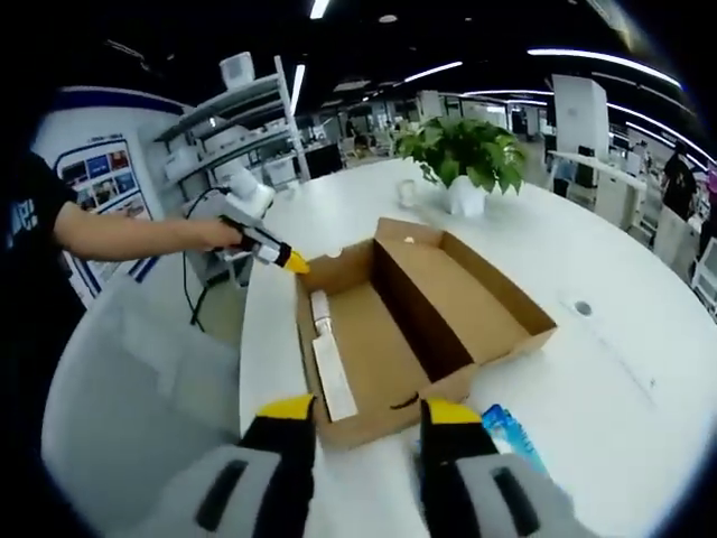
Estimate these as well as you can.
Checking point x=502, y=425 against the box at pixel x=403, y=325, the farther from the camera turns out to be the box at pixel x=403, y=325.
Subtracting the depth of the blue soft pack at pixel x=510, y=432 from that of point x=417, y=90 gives 4.3 metres.
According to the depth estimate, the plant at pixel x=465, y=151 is 0.5 metres from the camera.
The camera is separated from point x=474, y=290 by 0.3 metres.
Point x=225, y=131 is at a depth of 2.3 metres.
